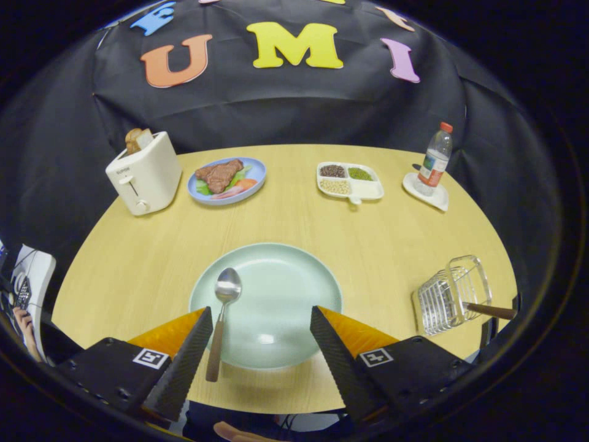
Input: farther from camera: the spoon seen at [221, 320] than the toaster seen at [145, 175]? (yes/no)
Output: No
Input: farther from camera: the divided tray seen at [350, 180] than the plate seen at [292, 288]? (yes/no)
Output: Yes
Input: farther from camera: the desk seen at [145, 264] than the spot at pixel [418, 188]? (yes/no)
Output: No
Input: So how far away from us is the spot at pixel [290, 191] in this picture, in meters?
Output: About 0.460 m from the camera.
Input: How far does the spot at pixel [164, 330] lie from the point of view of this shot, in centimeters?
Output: Maybe 8.2 cm.
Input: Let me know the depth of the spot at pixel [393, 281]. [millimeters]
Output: Somewhere near 272 mm.
